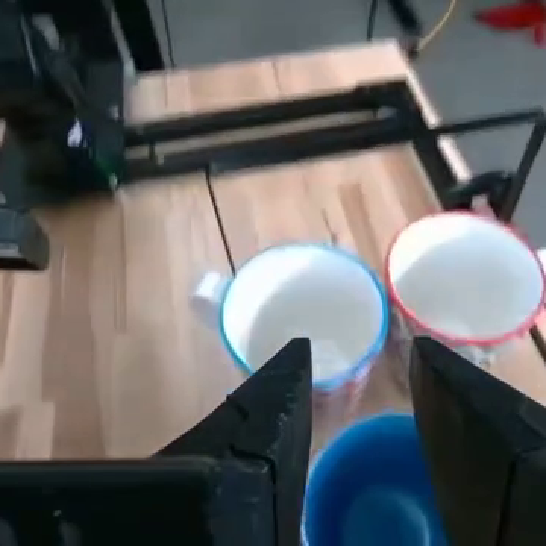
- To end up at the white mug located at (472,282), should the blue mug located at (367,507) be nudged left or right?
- right
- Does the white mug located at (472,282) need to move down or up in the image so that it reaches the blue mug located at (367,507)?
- down
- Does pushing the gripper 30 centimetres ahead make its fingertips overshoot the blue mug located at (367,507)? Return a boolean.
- true
